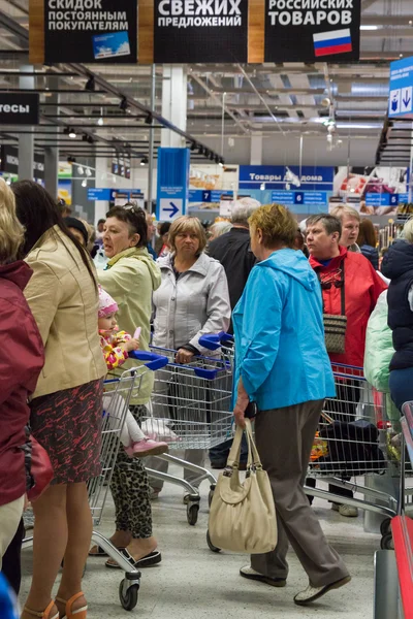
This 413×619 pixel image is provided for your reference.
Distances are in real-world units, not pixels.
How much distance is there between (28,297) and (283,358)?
1290 mm

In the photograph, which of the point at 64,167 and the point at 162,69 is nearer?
the point at 162,69

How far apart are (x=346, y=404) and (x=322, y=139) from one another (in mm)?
31324

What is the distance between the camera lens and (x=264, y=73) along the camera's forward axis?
2039 cm

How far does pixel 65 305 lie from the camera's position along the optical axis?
126 inches

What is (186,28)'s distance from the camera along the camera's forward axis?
318 inches

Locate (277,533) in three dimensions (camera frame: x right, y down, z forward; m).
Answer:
(0.30, 0.96, 3.93)

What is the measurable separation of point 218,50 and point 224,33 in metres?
0.15

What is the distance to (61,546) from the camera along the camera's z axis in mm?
3314

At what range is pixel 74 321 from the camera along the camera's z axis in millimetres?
3207

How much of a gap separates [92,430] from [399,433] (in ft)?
5.66

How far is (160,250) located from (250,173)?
23.4m

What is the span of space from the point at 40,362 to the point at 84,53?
632 cm

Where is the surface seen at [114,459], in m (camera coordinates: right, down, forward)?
(-0.39, 0.63, 3.86)

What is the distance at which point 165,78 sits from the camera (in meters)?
18.7

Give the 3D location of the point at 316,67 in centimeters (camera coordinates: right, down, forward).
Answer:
(212, -466, 1780)

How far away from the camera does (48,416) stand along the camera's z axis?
3199mm

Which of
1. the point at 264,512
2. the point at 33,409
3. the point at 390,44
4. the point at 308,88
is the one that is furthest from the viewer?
the point at 308,88

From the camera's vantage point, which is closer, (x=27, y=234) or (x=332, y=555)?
(x=27, y=234)

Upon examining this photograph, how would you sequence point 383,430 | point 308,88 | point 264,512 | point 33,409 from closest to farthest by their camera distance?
point 33,409, point 264,512, point 383,430, point 308,88

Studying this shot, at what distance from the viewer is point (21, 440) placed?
249cm

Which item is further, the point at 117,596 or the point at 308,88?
the point at 308,88

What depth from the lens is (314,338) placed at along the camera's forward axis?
4016 mm
